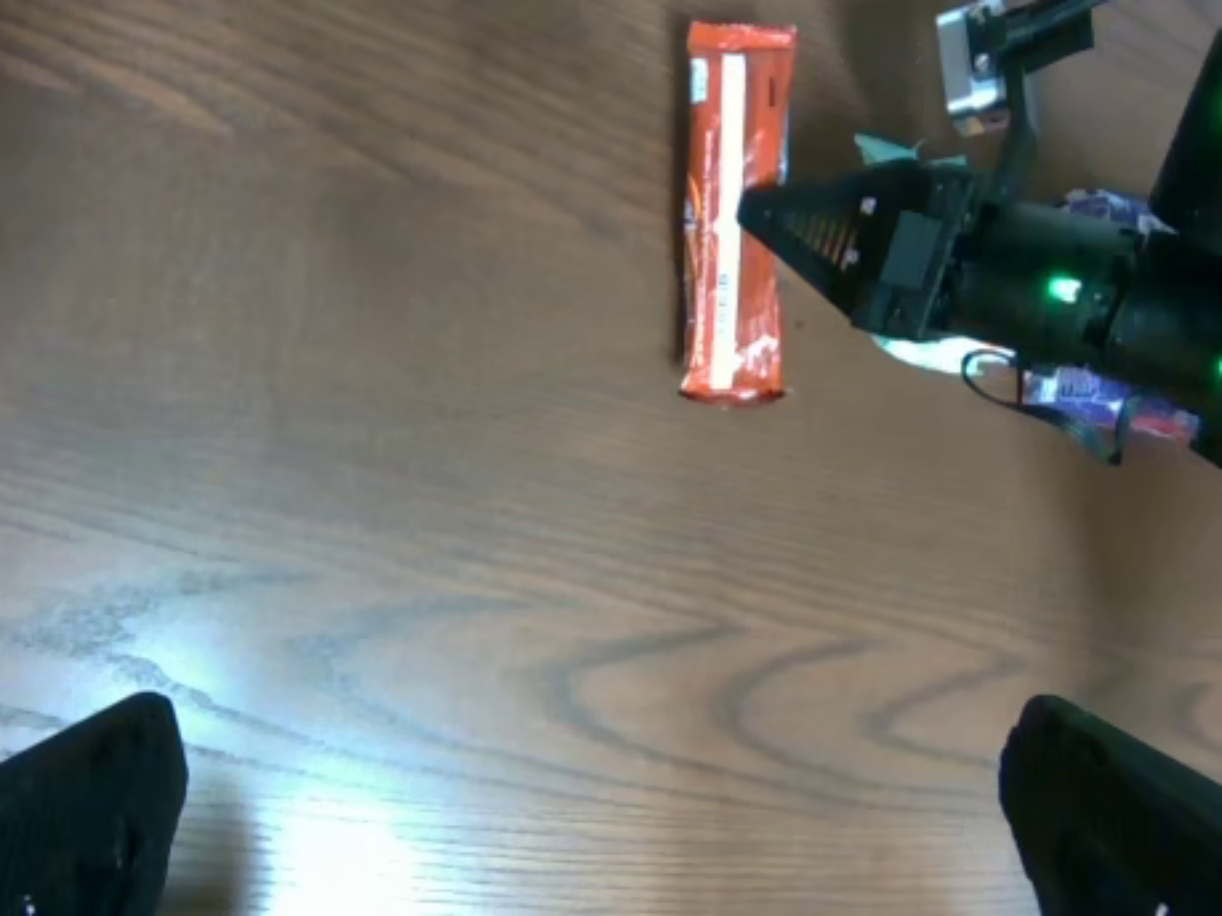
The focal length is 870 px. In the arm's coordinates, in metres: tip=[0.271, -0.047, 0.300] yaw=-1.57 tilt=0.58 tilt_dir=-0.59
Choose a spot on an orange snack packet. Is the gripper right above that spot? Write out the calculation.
Orange snack packet: at (744, 51)
Where the gripper would land: (346, 522)
Offset right in the image: about 0.171 m
Offset up in the image: about 0.222 m
Image right, in the arm's axes = (cos(yaw), sin(yaw)) = (cos(-1.57), sin(-1.57)) = (0.001, -1.000)
Image up, in the arm's axes = (-sin(yaw), cos(yaw)) = (1.000, 0.001)
Move = offset right * image right + offset up * image up = 0.171 * (0.001, -1.000) + 0.222 * (1.000, 0.001) = (0.222, -0.171) m
Goal = tip + move = (0.271, -0.047) + (0.222, -0.171) = (0.493, -0.218) m
Distance to move = sqrt(0.222^2 + (-0.171)^2) = 0.280 m
Lined up (within 0.02 m)? 0.280 >= 0.02, so no
